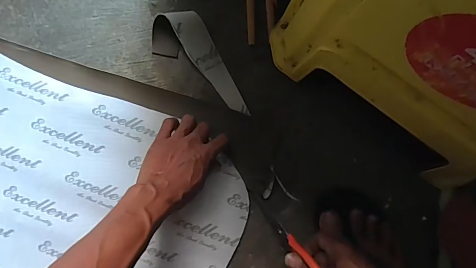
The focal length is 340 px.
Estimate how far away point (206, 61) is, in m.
0.514
